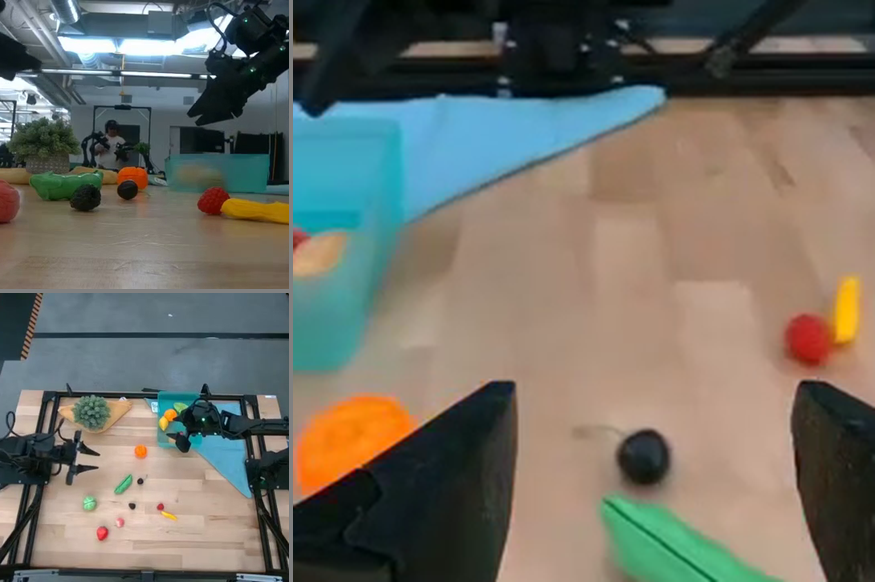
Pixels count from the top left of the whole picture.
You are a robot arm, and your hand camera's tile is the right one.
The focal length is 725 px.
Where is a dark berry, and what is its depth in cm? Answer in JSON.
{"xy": [646, 458], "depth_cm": 31.6}
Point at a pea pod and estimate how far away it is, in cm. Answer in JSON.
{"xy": [711, 578], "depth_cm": 25.8}
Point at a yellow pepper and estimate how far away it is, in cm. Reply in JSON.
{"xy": [847, 306], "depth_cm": 41.2}
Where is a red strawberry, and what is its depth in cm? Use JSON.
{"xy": [809, 337], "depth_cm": 38.4}
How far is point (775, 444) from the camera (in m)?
0.344
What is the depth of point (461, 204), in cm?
52.9
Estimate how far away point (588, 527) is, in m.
0.307
